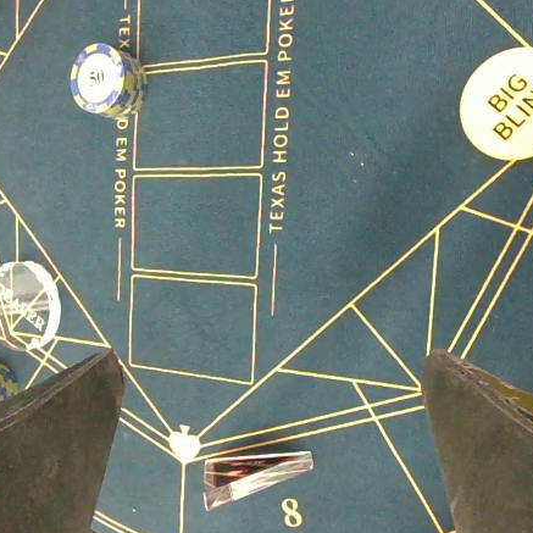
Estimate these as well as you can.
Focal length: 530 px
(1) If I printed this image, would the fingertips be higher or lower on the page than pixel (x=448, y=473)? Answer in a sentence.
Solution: In the image, the fingertips appear higher than pixel (x=448, y=473).
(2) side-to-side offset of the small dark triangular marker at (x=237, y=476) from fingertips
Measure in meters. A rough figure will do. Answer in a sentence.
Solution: Compared with the fingertips, the small dark triangular marker at (x=237, y=476) sits off to the side by 0.02 m to the left.
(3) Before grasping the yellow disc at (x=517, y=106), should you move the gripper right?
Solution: yep
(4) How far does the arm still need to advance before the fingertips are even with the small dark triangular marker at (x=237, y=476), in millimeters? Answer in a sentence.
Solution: Ignoring sideways offset, the small dark triangular marker at (x=237, y=476) is ahead of the fingertips along the gripper's axis by 28 mm.
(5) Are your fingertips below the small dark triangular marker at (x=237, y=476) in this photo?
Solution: Nope.
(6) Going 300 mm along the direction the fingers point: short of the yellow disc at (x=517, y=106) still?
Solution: nope
